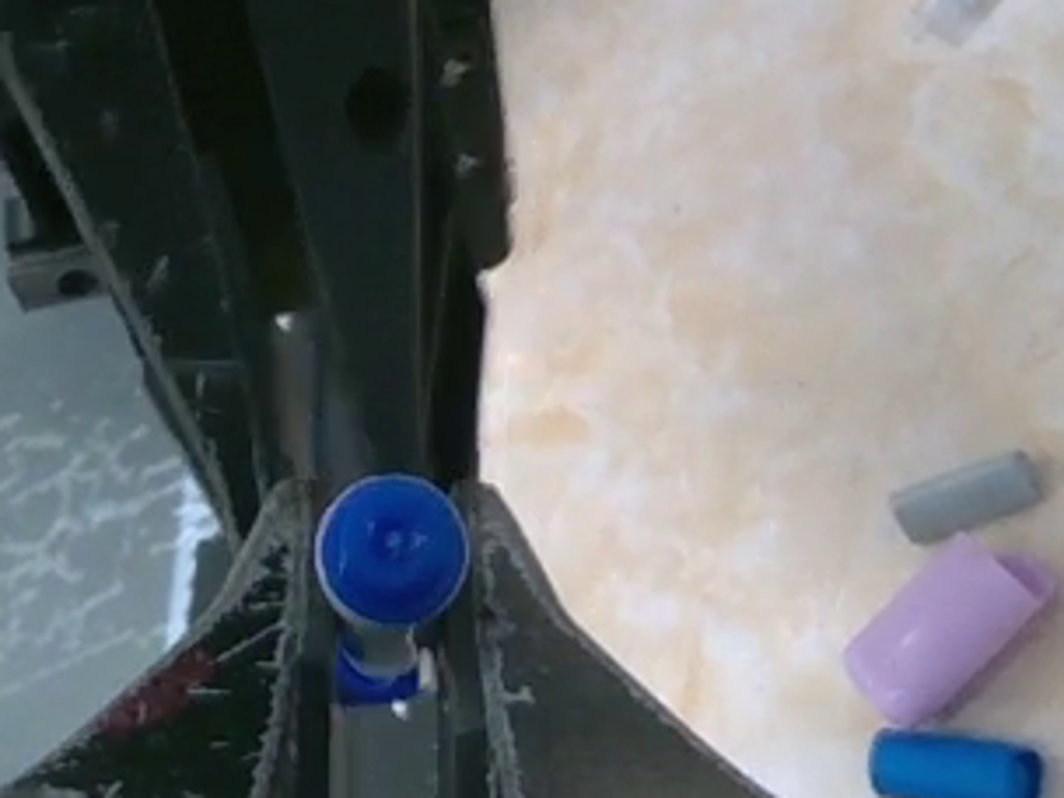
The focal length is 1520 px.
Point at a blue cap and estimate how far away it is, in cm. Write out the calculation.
Position in the image: (957, 771)
Endpoints: (868, 760), (1042, 785)
Span in pixels = sqrt((1042 - 868)**2 + (785 - 760)**2) = 176 px
Real span ~ 3.4 cm
Distance = focal length * real span / span in pixels = 1520 * 3.4 / 176 = 29.4 cm
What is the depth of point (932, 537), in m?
0.34
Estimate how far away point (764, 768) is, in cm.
34.5
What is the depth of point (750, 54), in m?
0.46
